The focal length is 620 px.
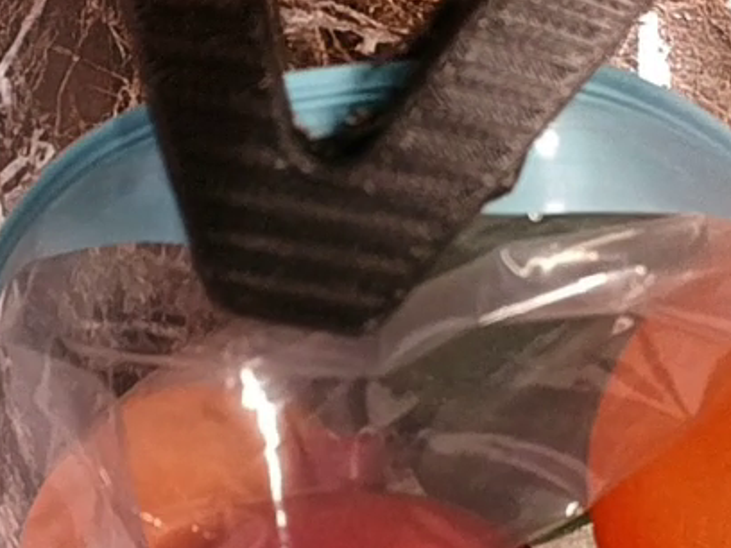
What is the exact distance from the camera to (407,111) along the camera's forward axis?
0.136 ft

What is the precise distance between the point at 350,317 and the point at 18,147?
151mm

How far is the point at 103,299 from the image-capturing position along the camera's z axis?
0.523 feet

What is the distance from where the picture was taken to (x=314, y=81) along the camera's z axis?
0.148 ft

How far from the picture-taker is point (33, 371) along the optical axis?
0.162 m

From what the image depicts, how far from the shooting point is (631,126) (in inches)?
1.90

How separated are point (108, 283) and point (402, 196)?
136 millimetres

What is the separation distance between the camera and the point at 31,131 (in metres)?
0.156

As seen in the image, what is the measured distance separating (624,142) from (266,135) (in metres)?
0.030

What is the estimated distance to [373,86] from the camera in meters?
0.045

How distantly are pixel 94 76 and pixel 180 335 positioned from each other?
7.7 centimetres

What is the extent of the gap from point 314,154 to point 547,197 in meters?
0.022

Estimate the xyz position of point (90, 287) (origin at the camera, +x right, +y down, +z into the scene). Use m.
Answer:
(-0.076, 0.003, 0.159)

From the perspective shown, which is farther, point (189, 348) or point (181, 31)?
point (189, 348)

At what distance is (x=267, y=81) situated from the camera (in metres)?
0.040

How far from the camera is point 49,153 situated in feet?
0.514

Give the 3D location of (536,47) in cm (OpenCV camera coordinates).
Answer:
(1.1, -1.5, 3.9)

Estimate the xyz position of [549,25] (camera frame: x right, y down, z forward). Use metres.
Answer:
(0.012, -0.017, 0.038)

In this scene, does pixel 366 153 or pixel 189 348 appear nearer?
pixel 366 153
